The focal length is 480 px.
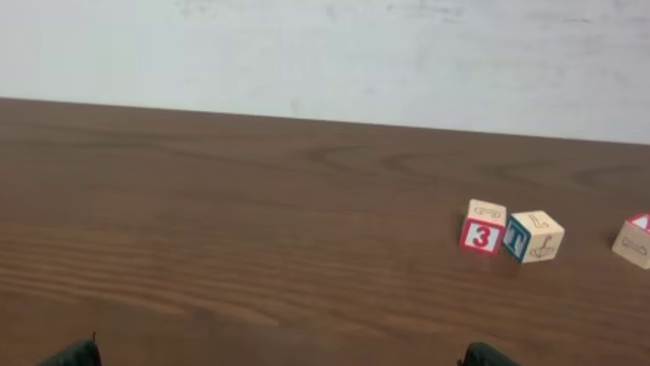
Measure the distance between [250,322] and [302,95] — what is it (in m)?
0.359

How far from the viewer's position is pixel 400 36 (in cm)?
57.5

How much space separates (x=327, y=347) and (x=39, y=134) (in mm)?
456

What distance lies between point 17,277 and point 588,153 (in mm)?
603

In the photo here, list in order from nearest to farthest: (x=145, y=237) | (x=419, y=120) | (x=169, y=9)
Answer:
(x=145, y=237) → (x=169, y=9) → (x=419, y=120)

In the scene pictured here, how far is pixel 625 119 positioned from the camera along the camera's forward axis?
0.612 meters

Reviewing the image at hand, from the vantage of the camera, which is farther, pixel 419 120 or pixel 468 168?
pixel 419 120

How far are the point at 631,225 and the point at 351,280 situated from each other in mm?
234

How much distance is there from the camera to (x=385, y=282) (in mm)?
370

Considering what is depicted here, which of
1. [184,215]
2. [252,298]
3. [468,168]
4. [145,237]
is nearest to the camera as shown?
[252,298]

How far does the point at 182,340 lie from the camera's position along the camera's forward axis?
11.97 inches

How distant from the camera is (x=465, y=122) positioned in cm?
62.4

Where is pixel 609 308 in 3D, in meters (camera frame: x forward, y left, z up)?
(0.365, -0.206, -0.092)

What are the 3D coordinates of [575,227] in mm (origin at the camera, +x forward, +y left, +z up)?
(455, -225, -41)

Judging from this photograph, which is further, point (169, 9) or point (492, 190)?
point (169, 9)

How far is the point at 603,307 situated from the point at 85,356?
379 mm

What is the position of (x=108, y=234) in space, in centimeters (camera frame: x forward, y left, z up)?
(39.5, 18.6, -4.4)

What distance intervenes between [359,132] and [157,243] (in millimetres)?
302

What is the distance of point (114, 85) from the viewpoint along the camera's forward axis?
2.062ft

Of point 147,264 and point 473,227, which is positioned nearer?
point 147,264

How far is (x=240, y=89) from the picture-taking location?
0.619m

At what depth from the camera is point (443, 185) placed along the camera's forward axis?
504mm

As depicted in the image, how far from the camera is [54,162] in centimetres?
49.8
